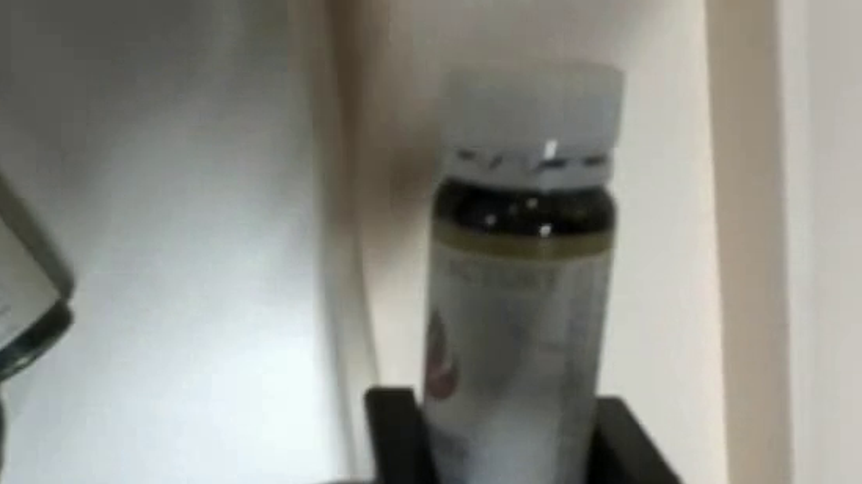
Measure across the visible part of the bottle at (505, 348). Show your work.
Actual span ≈ 2.4 cm
Edge pixels: (425, 343), (599, 355)
Apparent span = sqrt((599 - 425)^2 + (355 - 343)^2) = 174 px
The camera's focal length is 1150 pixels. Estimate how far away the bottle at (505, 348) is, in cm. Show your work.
Depth = focal length * actual span / apparent span = 1150 * 2.4 / 174 = 15.9 cm
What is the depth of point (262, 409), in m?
0.260
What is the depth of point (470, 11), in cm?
23.7
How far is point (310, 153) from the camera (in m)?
0.244
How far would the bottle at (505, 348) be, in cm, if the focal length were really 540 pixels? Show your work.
Depth = focal length * actual span / apparent span = 540 * 2.4 / 174 = 7.4 cm
